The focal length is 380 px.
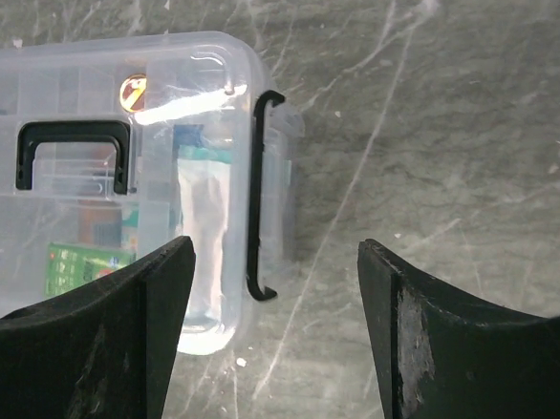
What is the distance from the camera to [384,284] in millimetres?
104

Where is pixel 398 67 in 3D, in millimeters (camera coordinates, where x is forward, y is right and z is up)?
(290, 93, 112)

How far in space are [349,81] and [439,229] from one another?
0.14m

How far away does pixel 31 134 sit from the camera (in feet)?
0.72

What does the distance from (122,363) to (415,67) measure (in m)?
0.28

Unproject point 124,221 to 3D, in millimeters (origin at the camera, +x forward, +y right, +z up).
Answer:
(209, -85, -7)

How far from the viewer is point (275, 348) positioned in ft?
1.05

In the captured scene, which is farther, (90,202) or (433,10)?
(433,10)

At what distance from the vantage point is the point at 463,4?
27.6 cm

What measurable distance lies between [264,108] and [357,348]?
0.685ft

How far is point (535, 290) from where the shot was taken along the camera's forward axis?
0.26 metres

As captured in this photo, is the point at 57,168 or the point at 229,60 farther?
the point at 57,168

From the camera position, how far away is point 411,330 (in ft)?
0.27

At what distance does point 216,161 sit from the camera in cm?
19.7

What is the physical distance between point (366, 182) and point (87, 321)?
0.25 meters

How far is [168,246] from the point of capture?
0.14 metres

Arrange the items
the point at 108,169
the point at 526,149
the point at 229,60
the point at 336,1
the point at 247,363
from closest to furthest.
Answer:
the point at 229,60 < the point at 108,169 < the point at 526,149 < the point at 336,1 < the point at 247,363

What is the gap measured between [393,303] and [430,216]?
0.21 metres

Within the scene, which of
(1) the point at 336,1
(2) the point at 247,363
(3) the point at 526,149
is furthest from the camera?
(2) the point at 247,363

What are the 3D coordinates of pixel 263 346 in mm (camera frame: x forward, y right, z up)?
(322, -14, -117)

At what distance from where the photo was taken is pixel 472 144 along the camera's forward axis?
0.28 m

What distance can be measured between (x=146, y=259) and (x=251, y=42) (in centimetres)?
25.9
